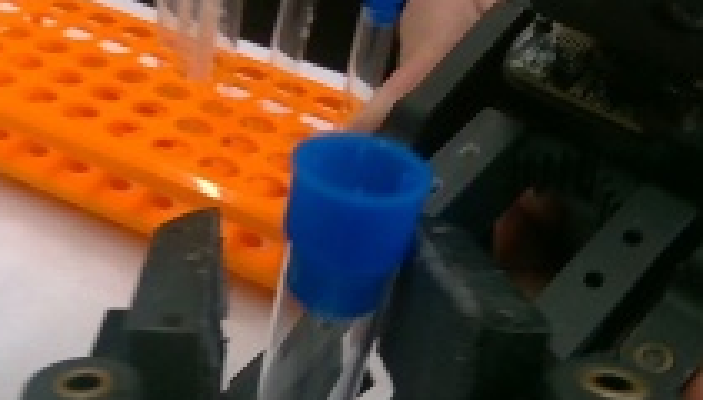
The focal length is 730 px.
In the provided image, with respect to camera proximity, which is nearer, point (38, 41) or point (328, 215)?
point (328, 215)

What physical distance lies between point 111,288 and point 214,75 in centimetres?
12.4

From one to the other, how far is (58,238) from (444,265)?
264mm

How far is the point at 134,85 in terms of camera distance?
0.34 m

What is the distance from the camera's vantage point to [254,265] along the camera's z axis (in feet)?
0.98

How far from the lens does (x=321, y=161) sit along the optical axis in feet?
0.31

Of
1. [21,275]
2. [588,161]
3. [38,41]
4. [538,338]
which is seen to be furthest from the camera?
[38,41]

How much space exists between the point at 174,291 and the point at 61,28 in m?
0.32

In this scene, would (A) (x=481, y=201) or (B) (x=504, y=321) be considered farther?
(A) (x=481, y=201)

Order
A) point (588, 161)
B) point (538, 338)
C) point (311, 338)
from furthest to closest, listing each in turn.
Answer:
point (588, 161)
point (311, 338)
point (538, 338)

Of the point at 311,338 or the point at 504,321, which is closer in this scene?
the point at 504,321

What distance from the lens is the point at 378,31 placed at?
302 millimetres

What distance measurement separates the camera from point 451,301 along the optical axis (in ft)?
0.26

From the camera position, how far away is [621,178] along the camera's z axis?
0.14 meters

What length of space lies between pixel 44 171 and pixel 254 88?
111mm

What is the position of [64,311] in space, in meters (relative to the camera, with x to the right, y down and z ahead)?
(-0.115, 0.045, 0.275)

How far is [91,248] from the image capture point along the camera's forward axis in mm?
308

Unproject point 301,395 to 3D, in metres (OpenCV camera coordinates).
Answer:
(-0.007, 0.028, 0.102)

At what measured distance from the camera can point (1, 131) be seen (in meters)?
0.33

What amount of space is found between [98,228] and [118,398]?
0.27 metres

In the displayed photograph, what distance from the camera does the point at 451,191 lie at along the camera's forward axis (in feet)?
0.45

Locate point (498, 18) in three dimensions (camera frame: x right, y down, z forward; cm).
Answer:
(2.9, -3.7, 15.8)
